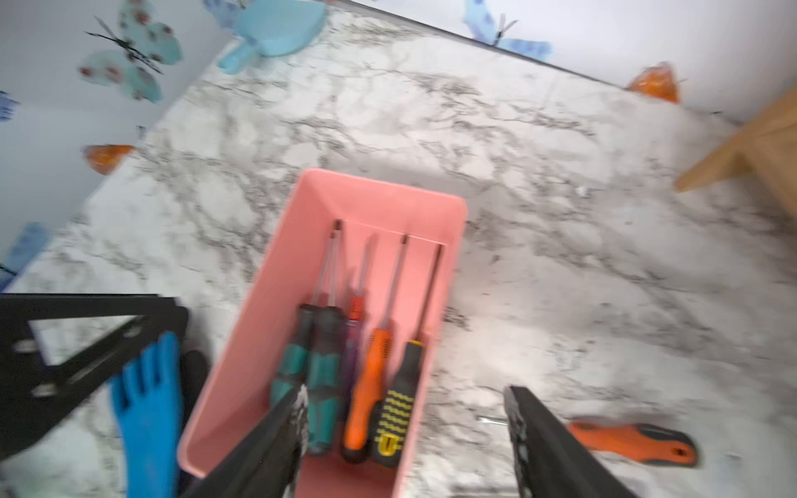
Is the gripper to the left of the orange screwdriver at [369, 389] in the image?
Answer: No.
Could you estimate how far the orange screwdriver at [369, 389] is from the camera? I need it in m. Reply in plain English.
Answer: Looks like 0.241 meters.
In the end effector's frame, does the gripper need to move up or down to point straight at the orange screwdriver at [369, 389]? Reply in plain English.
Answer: The gripper should go down.
